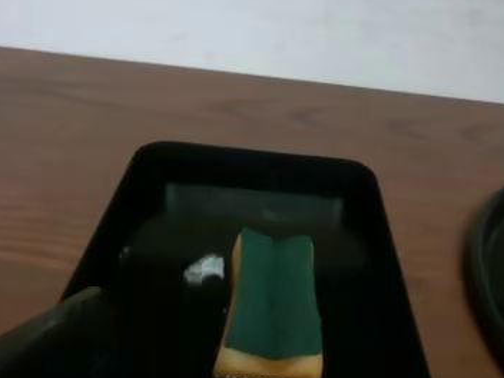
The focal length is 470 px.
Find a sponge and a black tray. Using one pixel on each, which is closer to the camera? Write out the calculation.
Sponge: pixel (269, 354), depth ≈ 24.1 cm
Black tray: pixel (199, 191), depth ≈ 37.7 cm
Comparison: 24.1 < 37.7
Closer to the camera: sponge
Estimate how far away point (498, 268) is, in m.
0.354
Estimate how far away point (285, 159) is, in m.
0.377
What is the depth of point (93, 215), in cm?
33.9
